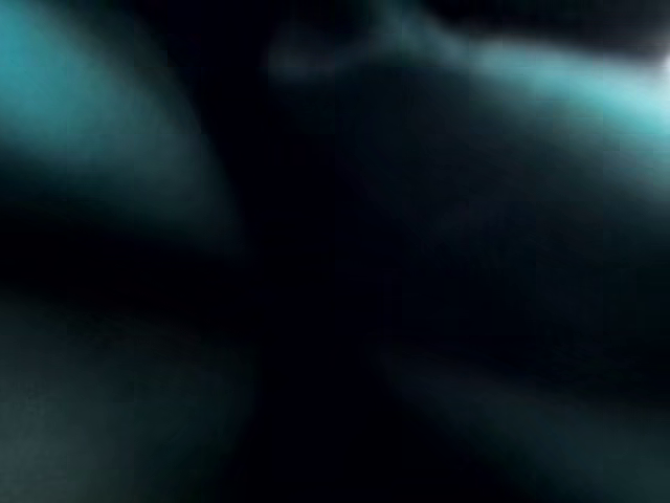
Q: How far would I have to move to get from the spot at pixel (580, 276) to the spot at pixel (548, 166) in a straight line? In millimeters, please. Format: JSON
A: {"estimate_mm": 18}
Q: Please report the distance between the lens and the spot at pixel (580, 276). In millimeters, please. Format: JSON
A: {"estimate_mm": 50}
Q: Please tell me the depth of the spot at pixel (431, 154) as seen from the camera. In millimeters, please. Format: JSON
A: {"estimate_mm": 55}
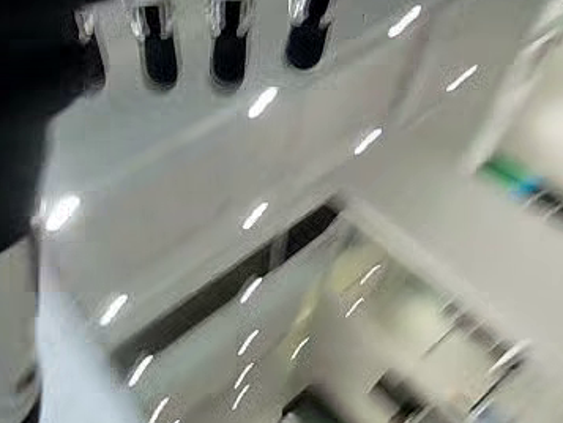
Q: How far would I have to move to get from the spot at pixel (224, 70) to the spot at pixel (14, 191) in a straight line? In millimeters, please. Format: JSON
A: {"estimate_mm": 170}
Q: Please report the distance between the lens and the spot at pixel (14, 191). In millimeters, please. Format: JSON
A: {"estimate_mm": 61}
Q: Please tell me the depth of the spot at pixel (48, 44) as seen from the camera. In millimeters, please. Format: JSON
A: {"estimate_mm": 52}
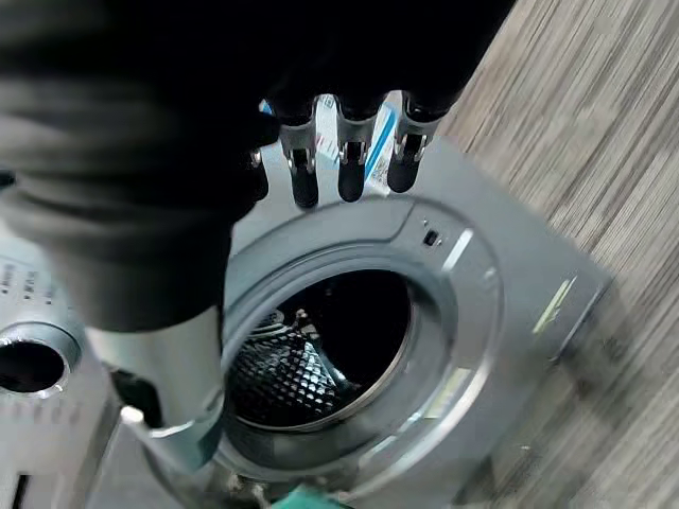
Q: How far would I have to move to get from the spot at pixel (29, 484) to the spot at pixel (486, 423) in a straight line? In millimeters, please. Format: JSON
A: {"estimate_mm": 563}
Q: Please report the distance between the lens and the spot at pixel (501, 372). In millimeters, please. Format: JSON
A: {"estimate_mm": 480}
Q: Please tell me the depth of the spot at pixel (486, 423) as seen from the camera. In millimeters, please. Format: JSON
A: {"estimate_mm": 517}
